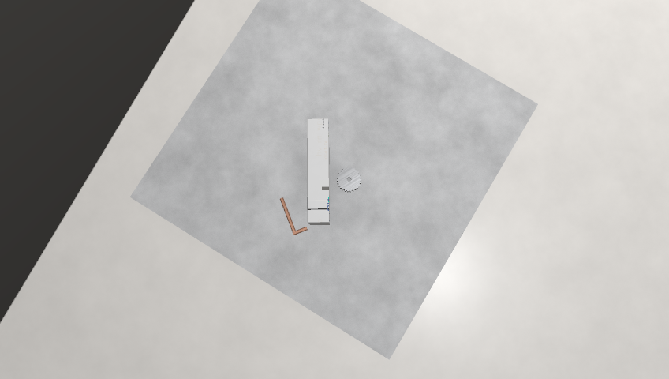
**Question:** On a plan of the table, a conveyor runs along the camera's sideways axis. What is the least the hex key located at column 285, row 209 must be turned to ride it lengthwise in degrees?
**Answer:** 69 degrees

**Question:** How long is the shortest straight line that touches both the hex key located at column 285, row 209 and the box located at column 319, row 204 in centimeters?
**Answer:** 0.6 centimeters

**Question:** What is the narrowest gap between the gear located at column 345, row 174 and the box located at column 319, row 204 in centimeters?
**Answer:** 1.0 centimeters

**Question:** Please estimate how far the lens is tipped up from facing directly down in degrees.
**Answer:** 6 degrees

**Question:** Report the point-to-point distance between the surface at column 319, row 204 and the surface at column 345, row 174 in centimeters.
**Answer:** 9.5 centimeters

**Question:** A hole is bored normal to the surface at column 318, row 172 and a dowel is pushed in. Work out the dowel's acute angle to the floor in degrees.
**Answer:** 90 degrees

